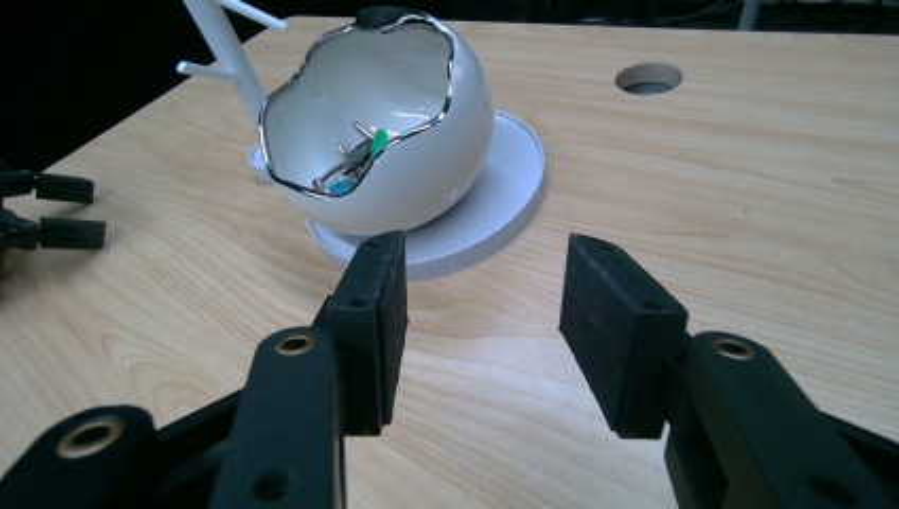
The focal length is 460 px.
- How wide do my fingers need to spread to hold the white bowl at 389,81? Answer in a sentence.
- The physical width of the white bowl at 389,81 comes out to 0.119 m.
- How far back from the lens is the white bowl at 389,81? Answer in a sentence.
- The range from the camera to the white bowl at 389,81 is 0.308 m.
